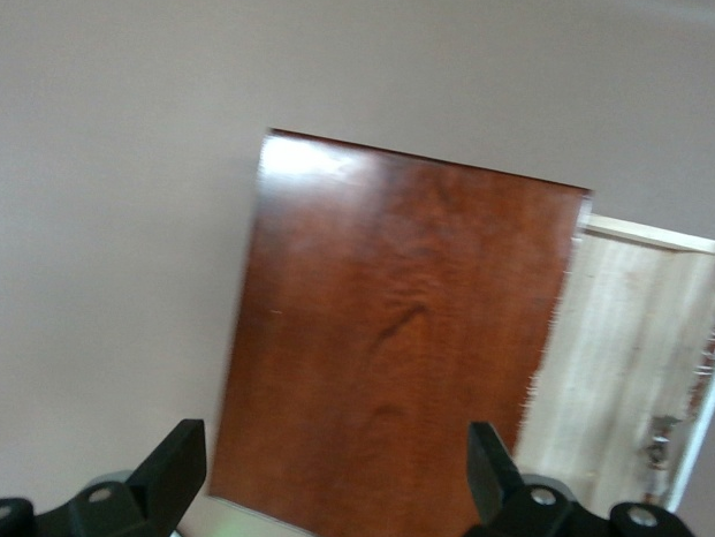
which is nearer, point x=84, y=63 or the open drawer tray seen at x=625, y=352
That's the open drawer tray seen at x=625, y=352.
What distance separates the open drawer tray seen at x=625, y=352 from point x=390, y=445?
My estimate is 23.4 cm.
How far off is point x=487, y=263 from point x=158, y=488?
About 27.6 cm apart.
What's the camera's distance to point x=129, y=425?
Somewhere near 68.8 cm.
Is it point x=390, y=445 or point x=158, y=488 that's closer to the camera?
Should be point x=158, y=488.
